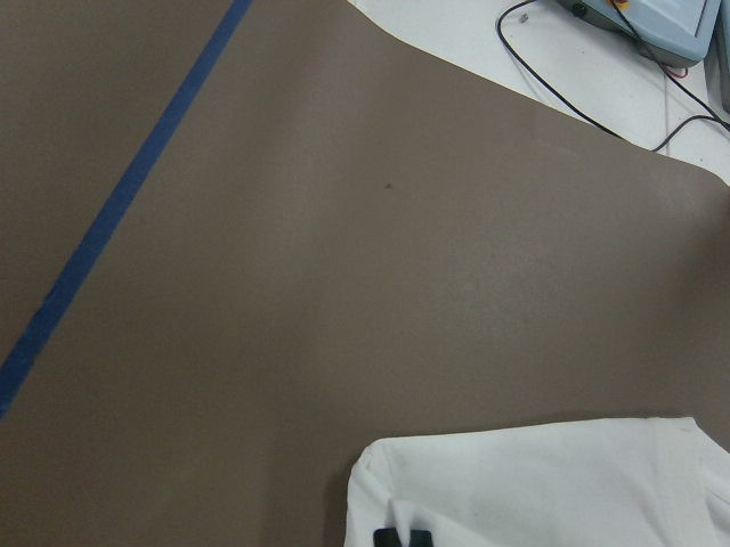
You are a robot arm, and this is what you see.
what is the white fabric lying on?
the brown surface

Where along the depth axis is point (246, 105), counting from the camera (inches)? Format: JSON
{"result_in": 11.5}

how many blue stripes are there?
just one

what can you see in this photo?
brown surface, blue tape, white cloth, black cable, grey device, gripper tips

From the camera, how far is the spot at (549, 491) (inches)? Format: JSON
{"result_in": 9.8}

